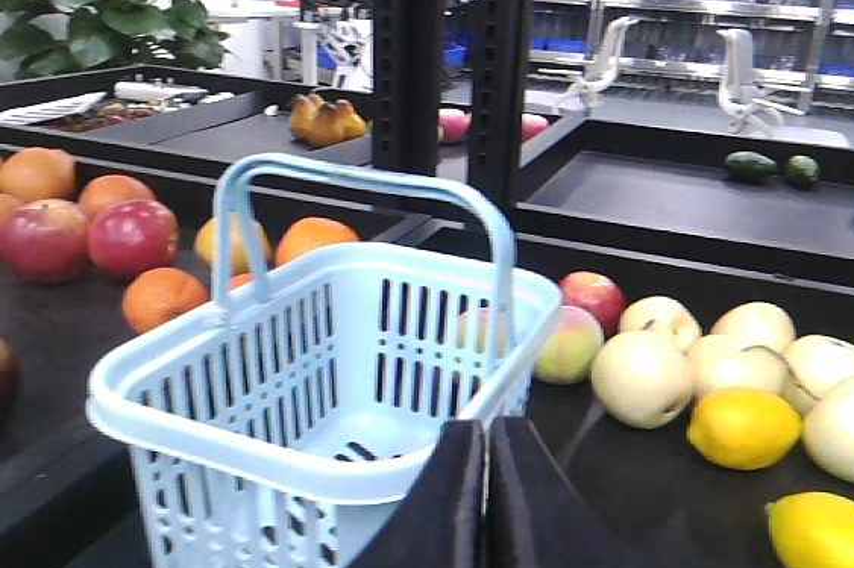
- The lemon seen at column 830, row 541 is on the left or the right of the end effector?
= right
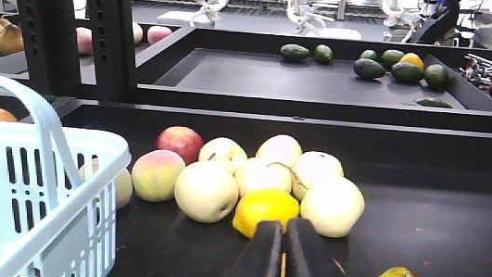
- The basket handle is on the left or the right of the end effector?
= left
